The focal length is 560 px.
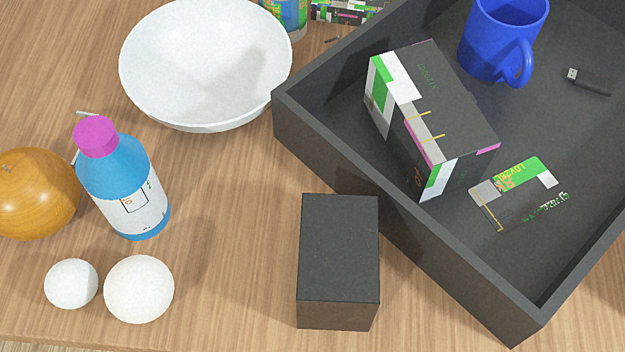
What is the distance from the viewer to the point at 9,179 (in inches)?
18.21

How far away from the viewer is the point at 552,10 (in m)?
0.670

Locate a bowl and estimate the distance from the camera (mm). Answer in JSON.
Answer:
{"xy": [205, 63], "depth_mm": 621}

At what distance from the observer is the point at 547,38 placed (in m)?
0.649

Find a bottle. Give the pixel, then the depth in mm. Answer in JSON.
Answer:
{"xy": [120, 179], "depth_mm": 433}

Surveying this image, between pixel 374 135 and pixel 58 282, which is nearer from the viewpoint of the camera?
pixel 58 282

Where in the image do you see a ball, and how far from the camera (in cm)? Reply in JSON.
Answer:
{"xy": [71, 283], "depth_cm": 45.8}

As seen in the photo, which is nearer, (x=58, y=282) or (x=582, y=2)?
(x=58, y=282)

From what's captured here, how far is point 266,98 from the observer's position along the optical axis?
580mm

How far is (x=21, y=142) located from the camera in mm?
571

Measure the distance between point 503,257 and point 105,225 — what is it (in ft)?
1.221

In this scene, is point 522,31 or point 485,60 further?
point 485,60

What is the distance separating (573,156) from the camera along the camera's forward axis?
1.868 ft

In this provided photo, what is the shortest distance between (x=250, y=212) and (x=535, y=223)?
27.2 centimetres

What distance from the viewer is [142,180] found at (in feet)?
1.482

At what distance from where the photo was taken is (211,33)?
0.624 metres

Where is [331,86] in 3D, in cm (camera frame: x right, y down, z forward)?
(2.0, -9.3, 57.8)

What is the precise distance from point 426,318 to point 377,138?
0.188 meters

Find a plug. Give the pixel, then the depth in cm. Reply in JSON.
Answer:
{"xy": [591, 82], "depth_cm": 60.5}

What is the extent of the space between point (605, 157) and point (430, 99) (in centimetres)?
20.6

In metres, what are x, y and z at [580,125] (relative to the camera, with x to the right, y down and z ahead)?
(0.283, -0.053, 0.589)
